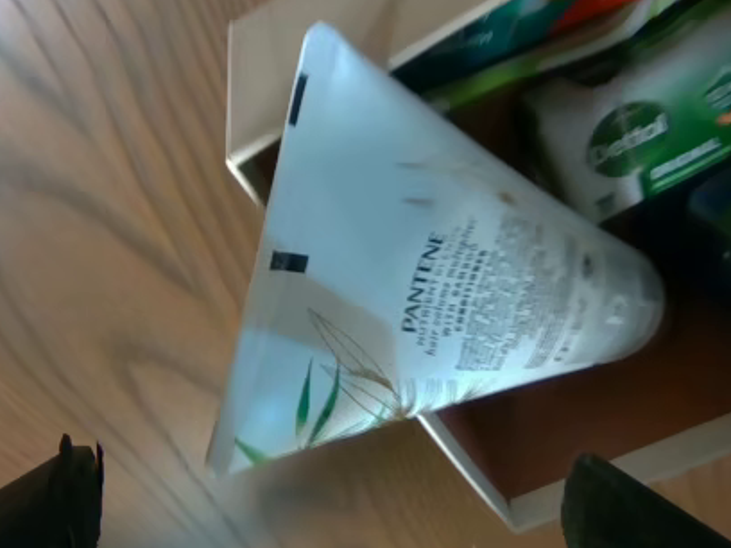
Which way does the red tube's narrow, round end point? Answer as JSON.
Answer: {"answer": "right", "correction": "the tube is white, not red"}
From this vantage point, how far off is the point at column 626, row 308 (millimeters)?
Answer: 186 millimetres.
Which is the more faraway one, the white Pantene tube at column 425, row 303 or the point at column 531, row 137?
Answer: I think the point at column 531, row 137.
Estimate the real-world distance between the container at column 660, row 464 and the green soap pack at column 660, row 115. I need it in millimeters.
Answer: approx 125 millimetres
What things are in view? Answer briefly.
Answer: White tube, open box, green and white pack, other packaging, wooden surface, gripper tips
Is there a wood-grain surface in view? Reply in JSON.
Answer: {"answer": "yes"}
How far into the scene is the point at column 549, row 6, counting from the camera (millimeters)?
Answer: Estimated at 182 millimetres.
